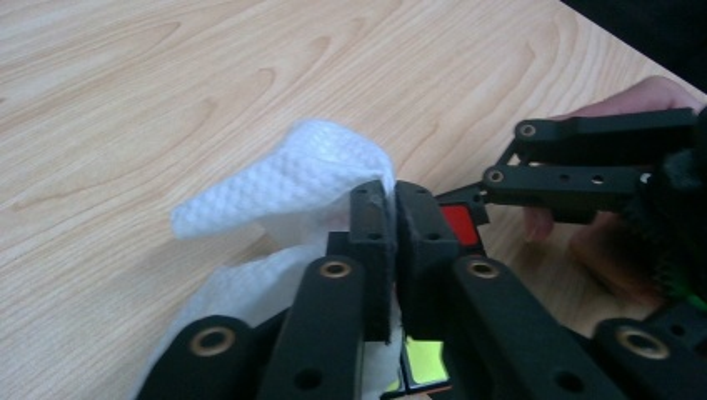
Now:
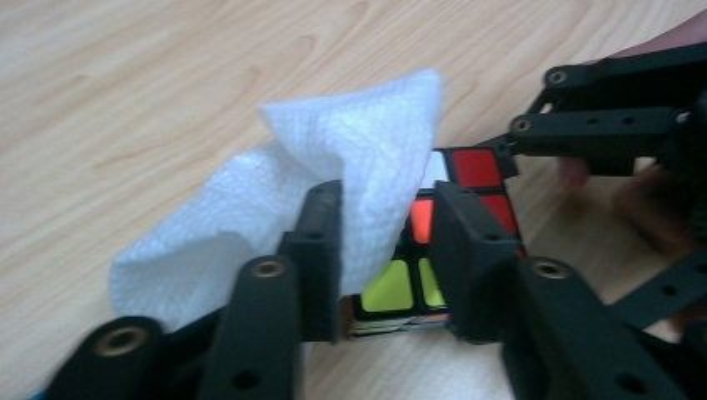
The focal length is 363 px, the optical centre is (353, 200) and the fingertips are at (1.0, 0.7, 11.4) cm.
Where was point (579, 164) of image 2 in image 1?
[545, 214]
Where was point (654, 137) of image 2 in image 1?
[622, 196]
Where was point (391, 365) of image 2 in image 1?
out of view
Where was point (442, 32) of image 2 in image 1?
[403, 72]
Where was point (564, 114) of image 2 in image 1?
[534, 167]
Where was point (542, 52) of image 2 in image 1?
[496, 97]
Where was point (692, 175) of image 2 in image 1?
[656, 233]
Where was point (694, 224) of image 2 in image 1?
[660, 281]
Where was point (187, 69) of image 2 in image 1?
[133, 98]
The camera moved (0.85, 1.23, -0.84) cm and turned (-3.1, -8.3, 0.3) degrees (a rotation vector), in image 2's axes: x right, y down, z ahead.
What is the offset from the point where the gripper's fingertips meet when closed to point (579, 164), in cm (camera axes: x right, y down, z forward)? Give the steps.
Same point in image 1: (545, 214)
Lens distortion: small
With the camera's turn undone = (545, 214) rotated by (3.1, 8.3, -0.3) degrees = (618, 193)
Disparity in x = 618 - 579 = 39 px
Pixels from centre = 618 - 353 = 265 px
Depth = (focal length * move right - pixels from centre * move ahead) / disparity = (363 * 0.85 - 265 * (-0.84)) / 39 = (308.55 - (-222.6)) / 39 = 531.15 / 39 = 13.6 cm
Right of the camera = (x - centre x) * depth / focal length = (579 - 353) * 13.6 / 363 = 8.5 cm
Down from the camera = (y - centre y) * depth / focal length = (164 - 200) * 13.6 / 363 = -1.3 cm
Offset = (right, down, depth) - fingertips = (8.5, -1.3, 13.6) - (1.0, 0.7, 11.4) = (7.5, -2.0, 2.2) cm
Between the fingers? no
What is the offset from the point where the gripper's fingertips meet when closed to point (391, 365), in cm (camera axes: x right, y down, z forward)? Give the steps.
Same point in image 1: out of view, so can't triangulate
Depth by eye ~ 14.8 cm
Right of the camera = (x - centre x) * depth / focal length = (391 - 353) * 14.8 / 363 = 1.5 cm
Down from the camera = (y - centre y) * depth / focal length = (365 - 200) * 14.8 / 363 = 6.7 cm
Offset = (right, down, depth) - fingertips = (1.5, 6.7, 14.8) - (1.0, 0.7, 11.4) = (0.5, 6.0, 3.4) cm
Between the fingers? no
